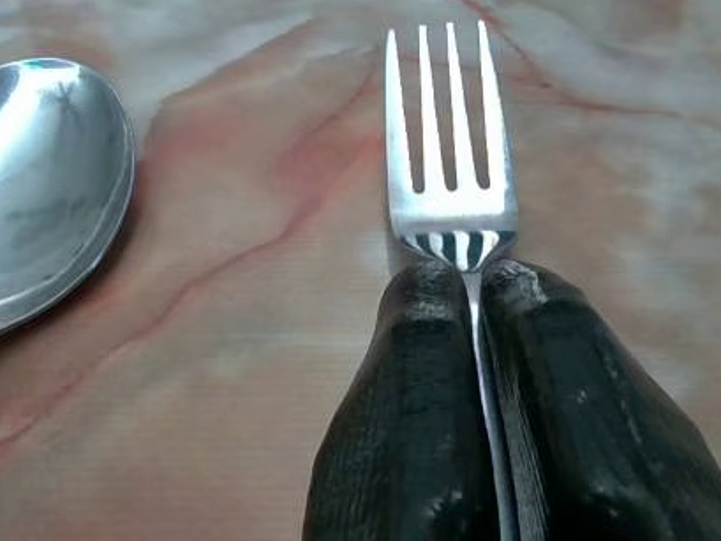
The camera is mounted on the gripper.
dist the spot at (x=231, y=311) to the fork at pixel (x=453, y=210)? Say it as you would aloud. five centimetres
Let me check the distance from the spot at (x=319, y=18) to the spot at (x=73, y=30). Say it as you would aloud. seven centimetres
What's the range from the camera to the fork at pixel (x=453, y=210)? Say it as you would aloud. fourteen centimetres
